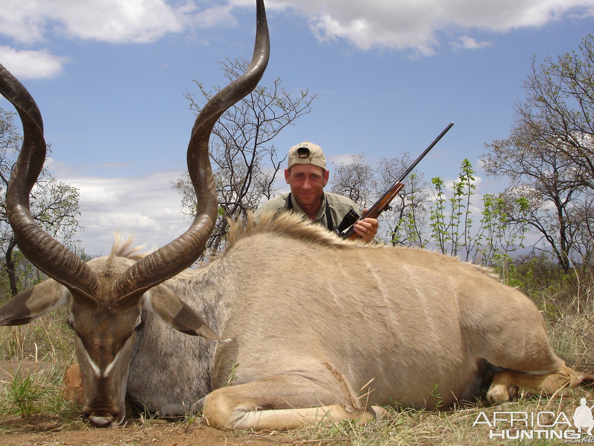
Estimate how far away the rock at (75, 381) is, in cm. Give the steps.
Edges: (78, 363), (78, 403)
Actual size ≈ 25.9 cm
Size in the image = 403 - 363 = 40 px
Focal length ≈ 530 px
Distance = focal length * actual size / size in the image = 530 * 25.9 / 40 = 343.2 cm
